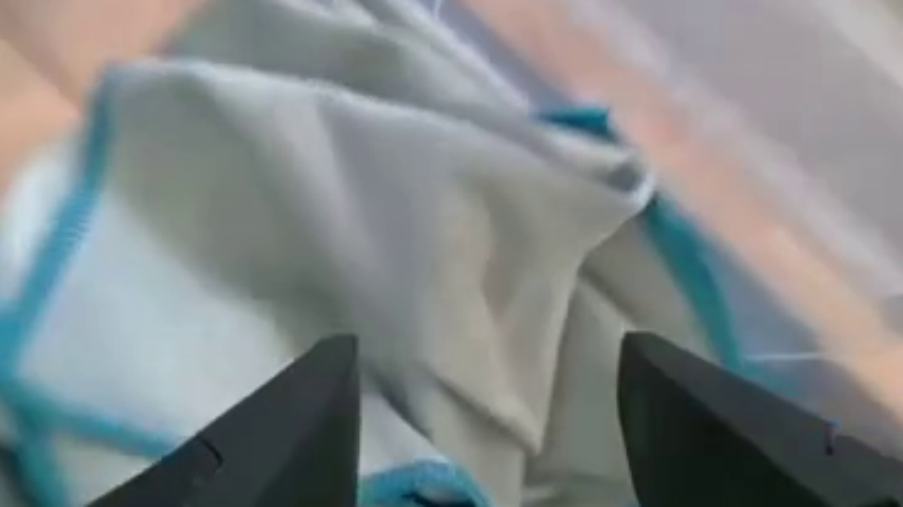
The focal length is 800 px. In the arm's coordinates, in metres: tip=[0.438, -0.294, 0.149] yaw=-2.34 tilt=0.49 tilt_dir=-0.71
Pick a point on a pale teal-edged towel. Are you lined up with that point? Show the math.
Pale teal-edged towel: pixel (363, 280)
Going straight down, the gripper lands at: (483, 359)
Offset right in the picture ≈ -0.025 m
Offset up in the picture ≈ 0.015 m
Picture right, in the arm's axes = (cos(yaw), sin(yaw)) = (cos(-2.34), sin(-2.34)) = (-0.696, -0.718)
Picture up, in the arm's axes = (-sin(yaw), cos(yaw)) = (0.718, -0.696)
Move = offset right × picture right + offset up × picture up = -0.025 × (-0.696, -0.718) + 0.015 × (0.718, -0.696) = (0.028, 0.008) m
Goal = tip + move = (0.438, -0.294) + (0.028, 0.008) = (0.466, -0.286) m
Distance to move = √(0.028² + 0.008²) = 0.029 m
Lined up (within 0.02 m)? 0.029 ≥ 0.02, so no
